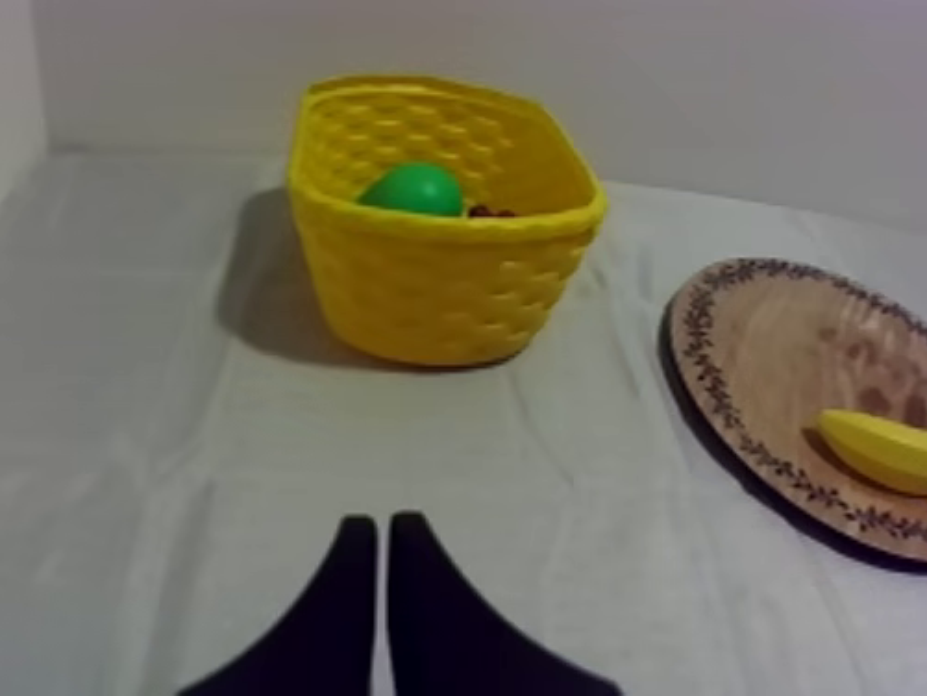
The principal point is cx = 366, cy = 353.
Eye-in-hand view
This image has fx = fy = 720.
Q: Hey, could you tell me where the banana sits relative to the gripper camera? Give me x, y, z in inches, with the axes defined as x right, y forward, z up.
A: (13.4, 13.3, -2.7)
